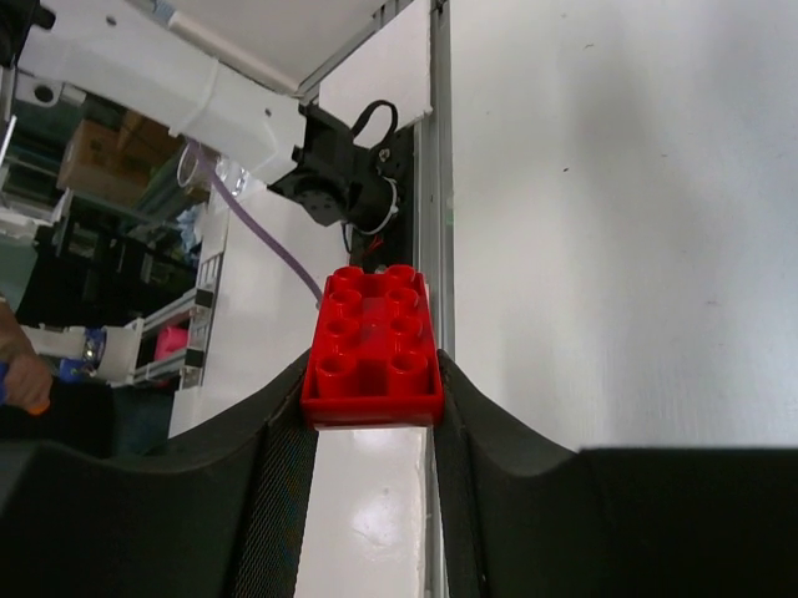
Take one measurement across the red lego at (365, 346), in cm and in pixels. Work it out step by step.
True size ≈ 3.1 cm
Edges: (312, 348), (434, 345)
Size in the image = sqrt((434 - 312)^2 + (348 - 345)^2) = 122 px
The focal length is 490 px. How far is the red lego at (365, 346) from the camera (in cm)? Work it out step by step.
Distance = focal length * true size / size in the image = 490 * 3.1 / 122 = 12.5 cm
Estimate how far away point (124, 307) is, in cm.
206.2
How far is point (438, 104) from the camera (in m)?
0.545
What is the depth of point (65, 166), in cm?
388.8
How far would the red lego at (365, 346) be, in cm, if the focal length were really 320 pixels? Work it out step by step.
Distance = focal length * true size / size in the image = 320 * 3.1 / 122 = 8.1 cm
